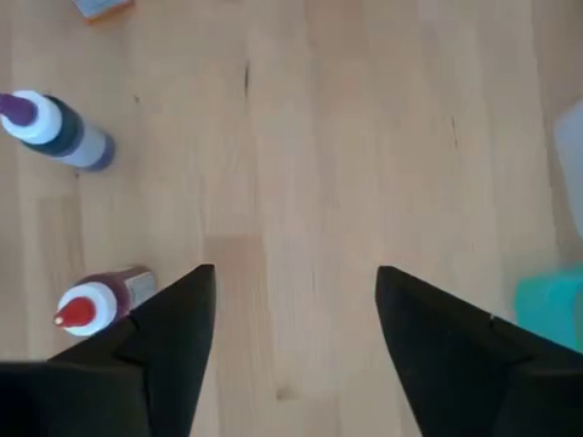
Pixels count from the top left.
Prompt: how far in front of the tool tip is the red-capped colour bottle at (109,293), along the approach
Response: Approx. 3.8 in.

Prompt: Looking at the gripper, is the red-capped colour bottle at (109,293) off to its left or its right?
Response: Left.

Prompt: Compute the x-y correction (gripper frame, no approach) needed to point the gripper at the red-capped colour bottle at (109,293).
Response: Left: 3.8 in, then down: 2.5 in.

